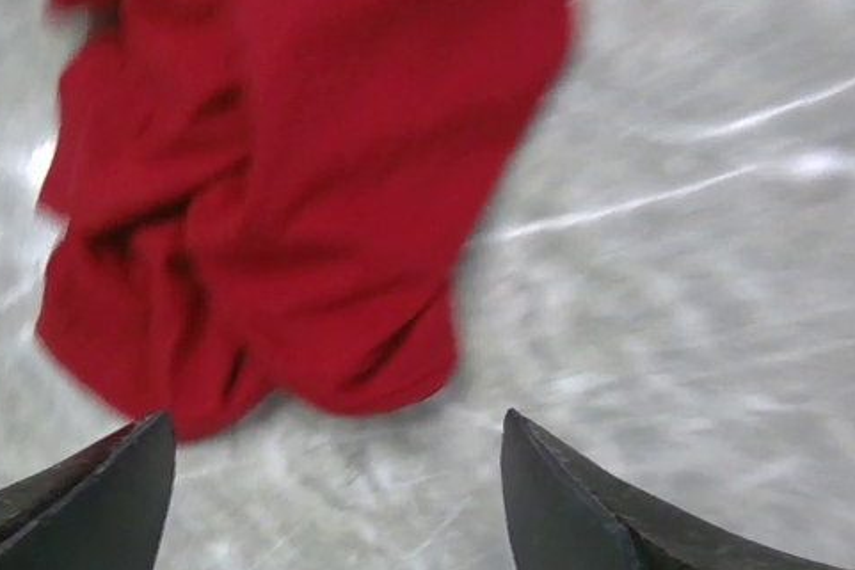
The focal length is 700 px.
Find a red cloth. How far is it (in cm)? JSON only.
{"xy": [299, 107], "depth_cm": 25.0}
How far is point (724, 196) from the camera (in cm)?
29.3
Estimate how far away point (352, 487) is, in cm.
29.7
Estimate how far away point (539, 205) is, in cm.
30.0
